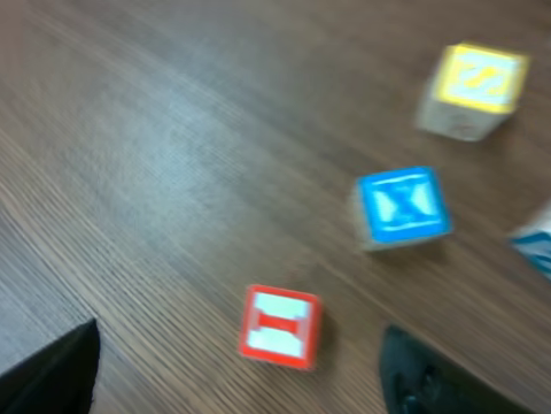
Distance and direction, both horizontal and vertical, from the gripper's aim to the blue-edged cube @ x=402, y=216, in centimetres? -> 7 right and 0 up
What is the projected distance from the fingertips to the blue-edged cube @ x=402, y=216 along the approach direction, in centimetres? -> 7
